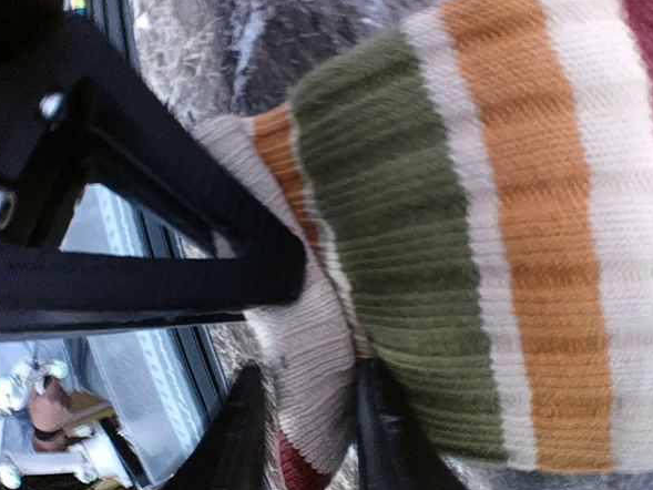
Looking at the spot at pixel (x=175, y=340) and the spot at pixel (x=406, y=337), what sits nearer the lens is the spot at pixel (x=406, y=337).
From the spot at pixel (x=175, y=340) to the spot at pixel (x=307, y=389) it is 148 millimeters.
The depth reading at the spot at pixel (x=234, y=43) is 103 millimeters.
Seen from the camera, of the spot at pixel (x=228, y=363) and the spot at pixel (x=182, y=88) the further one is the spot at pixel (x=228, y=363).
